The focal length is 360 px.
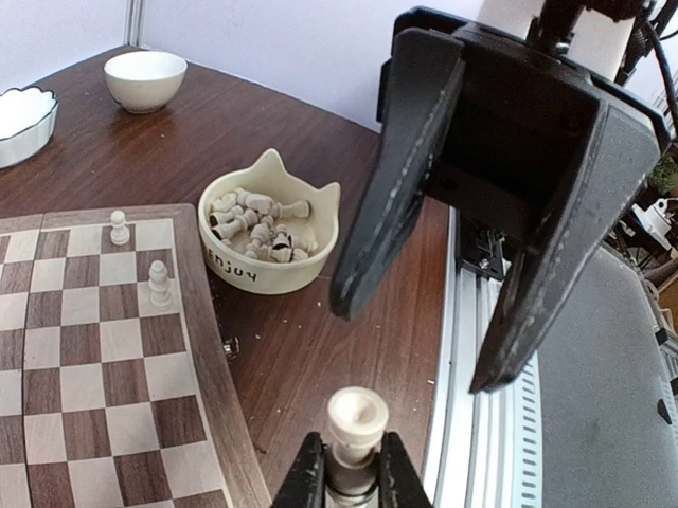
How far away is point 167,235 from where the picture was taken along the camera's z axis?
0.883 ft

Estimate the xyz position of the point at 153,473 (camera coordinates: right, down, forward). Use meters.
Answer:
(-0.111, 0.119, 0.158)

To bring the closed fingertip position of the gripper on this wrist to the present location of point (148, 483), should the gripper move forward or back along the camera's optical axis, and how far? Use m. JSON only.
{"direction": "forward", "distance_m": 0.060}

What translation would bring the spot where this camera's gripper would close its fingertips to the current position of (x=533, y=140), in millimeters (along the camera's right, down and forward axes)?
(59, -94, 9)

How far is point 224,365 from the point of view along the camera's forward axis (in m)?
0.220

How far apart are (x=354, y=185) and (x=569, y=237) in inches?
15.47

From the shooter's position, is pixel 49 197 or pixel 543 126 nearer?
pixel 543 126

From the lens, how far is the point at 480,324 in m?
0.362

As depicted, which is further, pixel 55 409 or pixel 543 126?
pixel 55 409

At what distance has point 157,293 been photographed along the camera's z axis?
21.6cm

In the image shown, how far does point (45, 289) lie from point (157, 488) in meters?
0.162

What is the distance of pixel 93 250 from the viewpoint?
0.232 metres

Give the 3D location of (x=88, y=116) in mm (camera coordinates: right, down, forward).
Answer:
(-353, -200, 367)

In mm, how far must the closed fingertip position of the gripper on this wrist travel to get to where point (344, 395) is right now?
27

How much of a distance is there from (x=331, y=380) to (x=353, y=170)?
30.1 cm

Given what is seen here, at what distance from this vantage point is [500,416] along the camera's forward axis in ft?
0.954

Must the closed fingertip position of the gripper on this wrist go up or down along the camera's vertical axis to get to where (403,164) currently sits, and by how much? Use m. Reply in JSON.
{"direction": "up", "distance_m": 0.076}

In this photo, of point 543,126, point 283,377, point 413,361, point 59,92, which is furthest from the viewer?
point 59,92

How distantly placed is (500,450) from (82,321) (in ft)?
1.139

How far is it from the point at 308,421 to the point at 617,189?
233 mm

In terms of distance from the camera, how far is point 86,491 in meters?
0.133

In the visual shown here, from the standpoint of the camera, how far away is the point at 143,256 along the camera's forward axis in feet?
0.810

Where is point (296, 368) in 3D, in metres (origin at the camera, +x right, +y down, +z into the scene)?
(-0.040, 0.079, 0.262)

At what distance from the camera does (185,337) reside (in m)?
0.222

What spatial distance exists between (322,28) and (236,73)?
0.203 m

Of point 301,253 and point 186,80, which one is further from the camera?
point 186,80

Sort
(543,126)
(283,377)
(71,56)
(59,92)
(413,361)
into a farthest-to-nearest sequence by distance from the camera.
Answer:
1. (71,56)
2. (59,92)
3. (413,361)
4. (283,377)
5. (543,126)
